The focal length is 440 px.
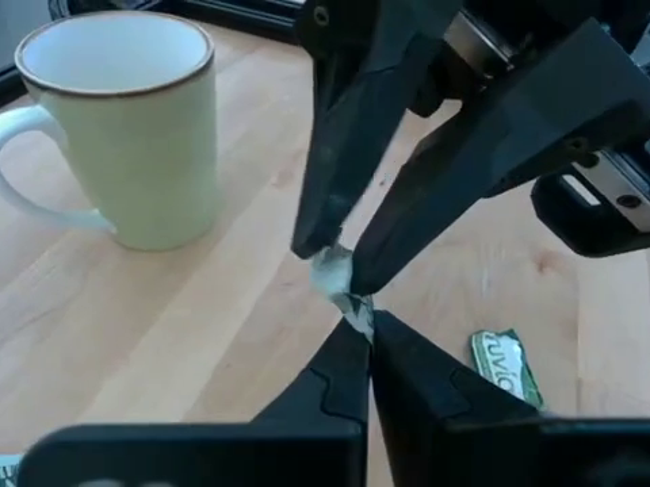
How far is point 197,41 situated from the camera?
0.241 meters

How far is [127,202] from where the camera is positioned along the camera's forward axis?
251 millimetres

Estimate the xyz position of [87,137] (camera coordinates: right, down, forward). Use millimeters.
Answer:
(-116, -52, 212)

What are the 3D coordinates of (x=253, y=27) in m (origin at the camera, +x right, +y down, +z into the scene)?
(-0.084, -0.257, 0.521)

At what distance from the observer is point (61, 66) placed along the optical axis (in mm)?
215

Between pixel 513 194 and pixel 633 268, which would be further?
pixel 513 194

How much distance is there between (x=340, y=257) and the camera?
3.77 inches

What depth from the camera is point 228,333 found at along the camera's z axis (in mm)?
252

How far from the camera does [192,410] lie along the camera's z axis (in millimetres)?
220

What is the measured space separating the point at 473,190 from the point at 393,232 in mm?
21

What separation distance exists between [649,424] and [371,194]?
1.010 ft

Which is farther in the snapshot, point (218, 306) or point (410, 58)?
point (218, 306)

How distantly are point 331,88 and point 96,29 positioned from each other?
0.625ft

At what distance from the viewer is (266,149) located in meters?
0.373

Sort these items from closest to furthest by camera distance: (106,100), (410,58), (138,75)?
(410,58) → (106,100) → (138,75)

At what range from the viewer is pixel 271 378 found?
9.27 inches

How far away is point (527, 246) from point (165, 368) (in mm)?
255
